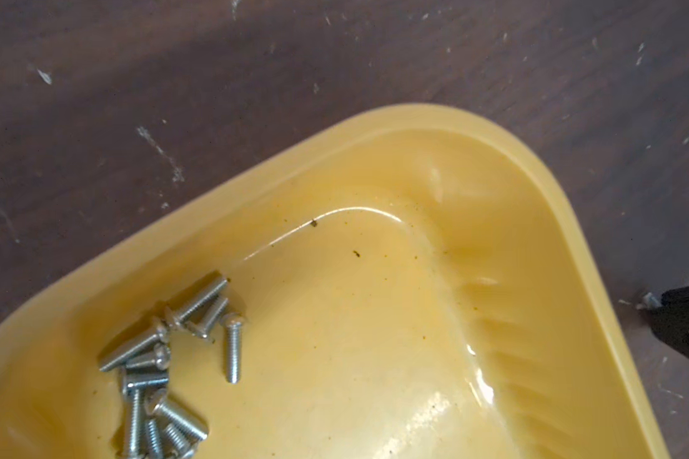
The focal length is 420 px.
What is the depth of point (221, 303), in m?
0.153
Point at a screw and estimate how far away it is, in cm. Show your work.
Location: (159, 405)
Edge pixels: (149, 397), (207, 429)
Size in pixels = sqrt((207 - 149)**2 + (429 - 397)**2) = 66 px
Physical size ~ 2.3 cm
Depth = focal length * physical size / size in pixels = 420 * 2.3 / 66 = 14.6 cm
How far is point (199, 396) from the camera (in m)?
0.155
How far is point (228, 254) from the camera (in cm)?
15.2
